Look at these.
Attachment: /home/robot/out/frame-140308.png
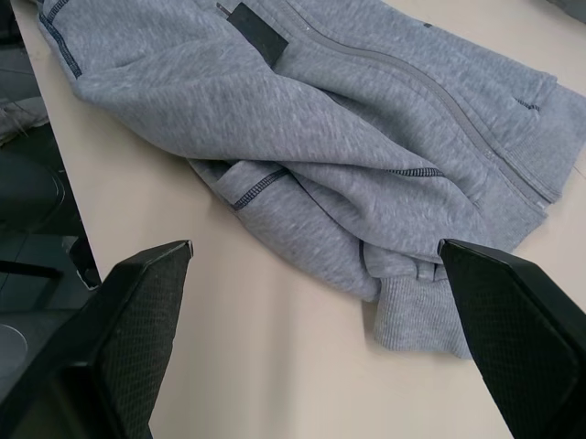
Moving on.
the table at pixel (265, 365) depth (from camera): 8.2 inches.
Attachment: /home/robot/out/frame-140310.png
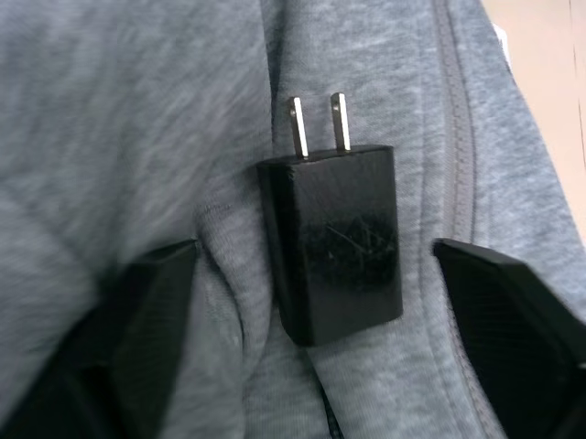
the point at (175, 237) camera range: 3.6 inches.
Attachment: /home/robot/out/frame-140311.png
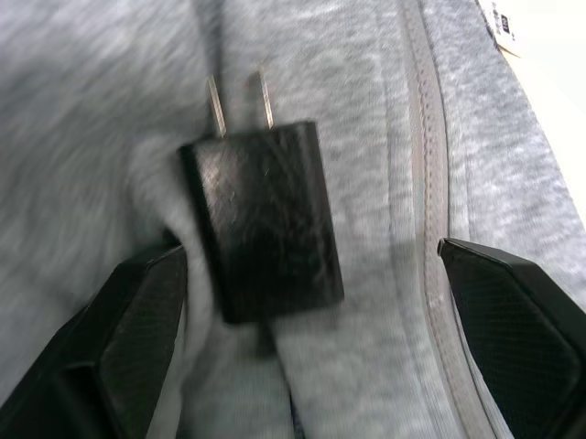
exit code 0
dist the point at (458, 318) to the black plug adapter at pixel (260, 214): 2.9 inches.
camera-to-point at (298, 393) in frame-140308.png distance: 8.0 inches.
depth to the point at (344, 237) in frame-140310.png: 3.7 inches.
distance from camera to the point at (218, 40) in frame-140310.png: 3.2 inches.
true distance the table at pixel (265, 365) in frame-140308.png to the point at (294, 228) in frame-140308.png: 3.2 inches.
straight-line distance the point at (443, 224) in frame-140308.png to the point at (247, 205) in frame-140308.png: 4.5 inches.
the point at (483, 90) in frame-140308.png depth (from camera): 9.6 inches.
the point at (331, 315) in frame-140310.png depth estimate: 3.7 inches.
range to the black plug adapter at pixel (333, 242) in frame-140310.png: 3.6 inches.
